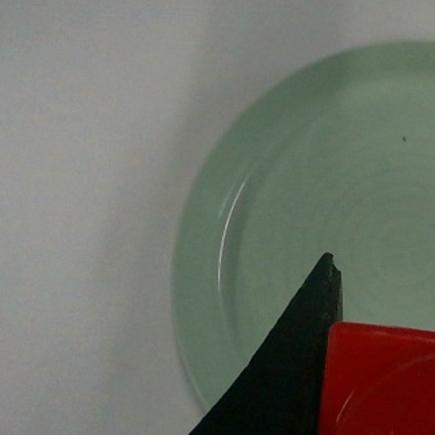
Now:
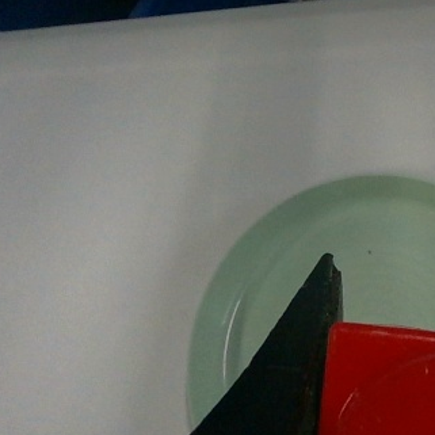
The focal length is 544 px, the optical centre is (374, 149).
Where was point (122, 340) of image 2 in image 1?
[96, 235]
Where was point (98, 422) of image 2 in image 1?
[66, 330]
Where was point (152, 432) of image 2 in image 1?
[132, 346]
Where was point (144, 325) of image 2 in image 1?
[122, 219]
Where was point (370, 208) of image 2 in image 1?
[407, 84]
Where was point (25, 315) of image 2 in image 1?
out of view
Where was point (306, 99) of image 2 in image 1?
out of view
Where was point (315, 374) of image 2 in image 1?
on the gripper
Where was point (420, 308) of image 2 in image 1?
out of view
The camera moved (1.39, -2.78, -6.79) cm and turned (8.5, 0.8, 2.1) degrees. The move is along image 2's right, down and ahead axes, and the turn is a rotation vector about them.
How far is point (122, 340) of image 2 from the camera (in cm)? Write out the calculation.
Same point in image 1: (96, 235)
Lens distortion: small
Without the rotation = (96, 235) rotated by (-8.5, -0.8, -2.1) degrees = (81, 332)
Disparity in x = 81 - 122 = -41 px
Pixels from centre = 81 - 374 = -293 px
Depth = (focal length * move right - pixels from centre * move ahead) / disparity = (544 * 1.39 - (-293) * (-6.79)) / (-41) = (756.16 - 1989.47) / (-41) = -1233.31 / (-41) = 30.1 cm
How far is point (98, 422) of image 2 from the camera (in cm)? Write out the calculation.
Same point in image 1: (66, 330)
Lens distortion: small
Without the rotation = (66, 330) rotated by (-8.5, -0.8, -2.1) degrees = (44, 440)
Disparity in x = 44 - 98 = -54 px
Pixels from centre = 44 - 374 = -330 px
Depth = (focal length * move right - pixels from centre * move ahead) / disparity = (544 * 1.39 - (-330) * (-6.79)) / (-54) = (756.16 - 2240.7) / (-54) = -1484.54 / (-54) = 27.5 cm
